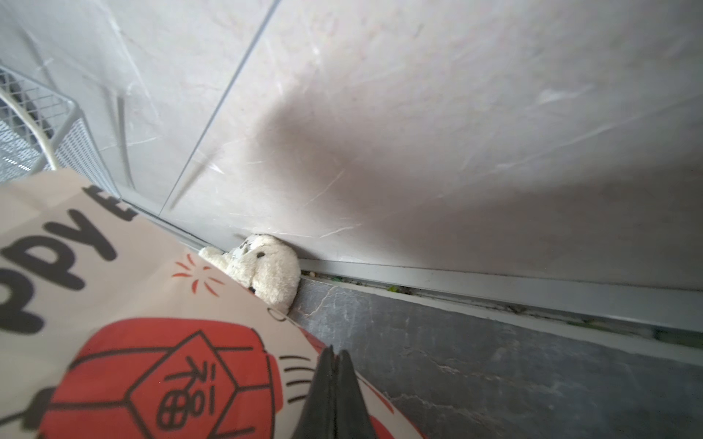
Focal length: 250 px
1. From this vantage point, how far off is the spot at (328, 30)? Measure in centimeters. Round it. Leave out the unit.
9
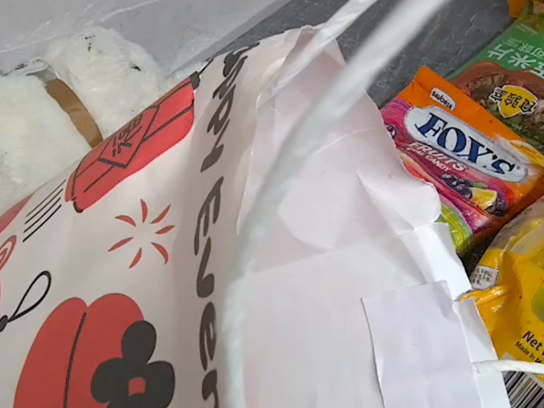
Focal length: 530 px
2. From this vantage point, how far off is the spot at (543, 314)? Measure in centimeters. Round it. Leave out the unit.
27
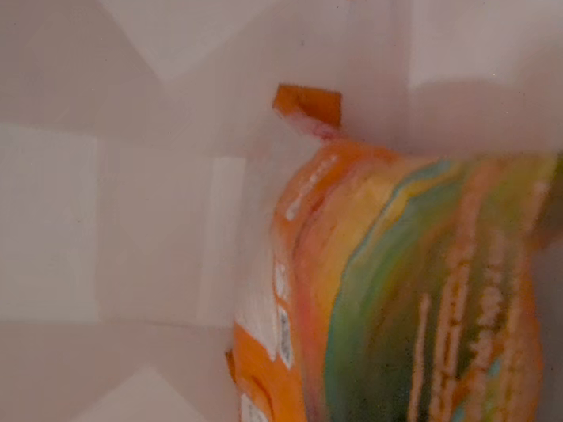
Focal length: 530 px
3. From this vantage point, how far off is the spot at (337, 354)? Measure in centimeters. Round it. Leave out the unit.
8
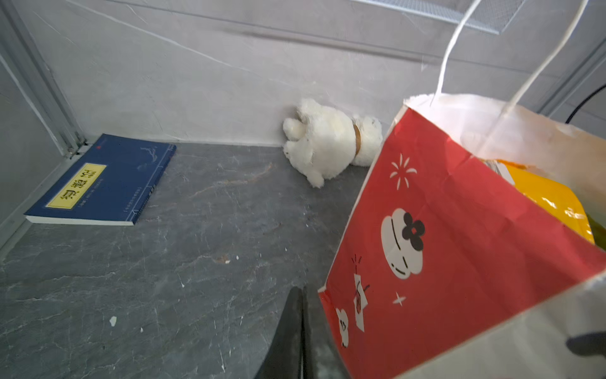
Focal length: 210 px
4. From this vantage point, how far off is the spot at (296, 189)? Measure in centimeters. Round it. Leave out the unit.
43
